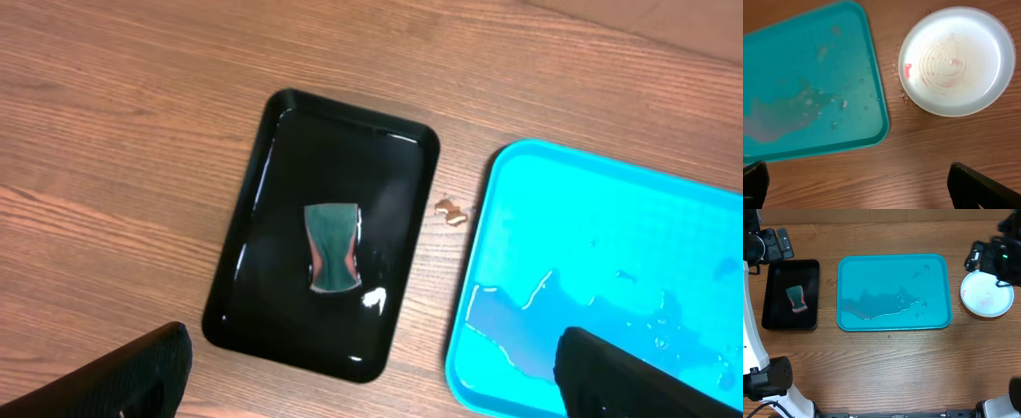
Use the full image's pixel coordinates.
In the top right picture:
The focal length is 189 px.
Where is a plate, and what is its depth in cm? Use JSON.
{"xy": [958, 35], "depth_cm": 34.2}
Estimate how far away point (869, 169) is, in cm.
41.2
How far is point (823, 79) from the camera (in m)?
0.421
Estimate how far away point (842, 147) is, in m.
0.420
